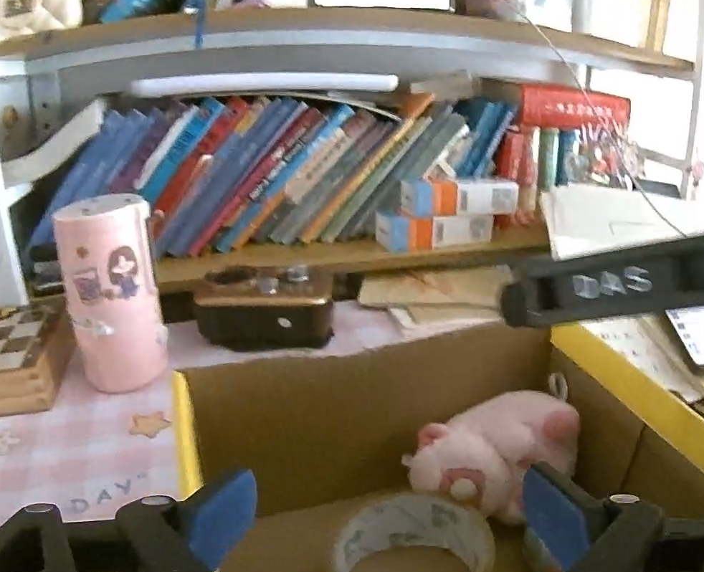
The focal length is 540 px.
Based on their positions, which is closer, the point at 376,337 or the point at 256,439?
the point at 256,439

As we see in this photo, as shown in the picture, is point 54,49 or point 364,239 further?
point 364,239

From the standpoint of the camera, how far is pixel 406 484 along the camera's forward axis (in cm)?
34.0

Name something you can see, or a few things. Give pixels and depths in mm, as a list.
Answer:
- pink plush pig (490, 450): 285 mm
- open cardboard box (319, 414): 296 mm

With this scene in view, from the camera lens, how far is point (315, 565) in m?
0.281

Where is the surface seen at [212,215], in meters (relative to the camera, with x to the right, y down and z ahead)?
(-0.170, -0.088, 0.637)

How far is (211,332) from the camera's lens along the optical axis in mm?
512

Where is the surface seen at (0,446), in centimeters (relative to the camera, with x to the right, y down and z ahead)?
(-30.2, 12.5, 36.9)

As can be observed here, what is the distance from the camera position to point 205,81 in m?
0.542

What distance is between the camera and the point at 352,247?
2.219ft

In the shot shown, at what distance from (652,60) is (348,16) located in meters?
0.442

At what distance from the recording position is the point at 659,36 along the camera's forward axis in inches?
25.94

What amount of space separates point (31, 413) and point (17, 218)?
23.6cm

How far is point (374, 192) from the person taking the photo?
67.8cm

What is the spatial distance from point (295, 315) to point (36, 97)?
555 millimetres

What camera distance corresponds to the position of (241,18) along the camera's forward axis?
0.501 m

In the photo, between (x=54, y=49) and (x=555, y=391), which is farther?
(x=54, y=49)

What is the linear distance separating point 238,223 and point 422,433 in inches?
16.62
